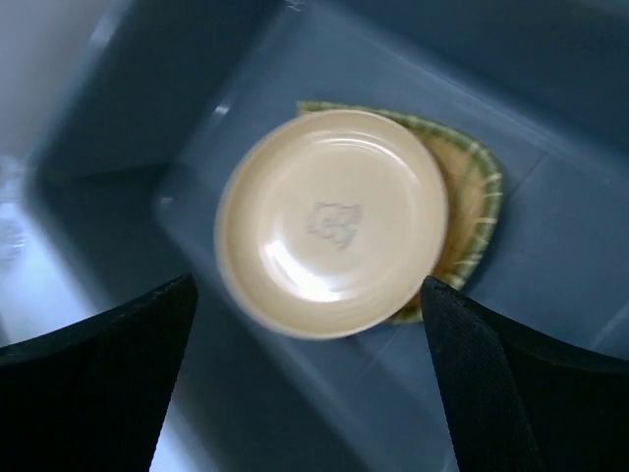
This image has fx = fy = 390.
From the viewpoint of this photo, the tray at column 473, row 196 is 28.6 cm away.
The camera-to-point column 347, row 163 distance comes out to 32.7 cm.
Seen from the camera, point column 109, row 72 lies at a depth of 37.0 cm.
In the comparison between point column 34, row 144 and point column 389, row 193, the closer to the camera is point column 389, row 193.
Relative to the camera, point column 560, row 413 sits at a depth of 6.1 cm.
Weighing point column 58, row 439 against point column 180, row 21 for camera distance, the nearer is point column 58, row 439.
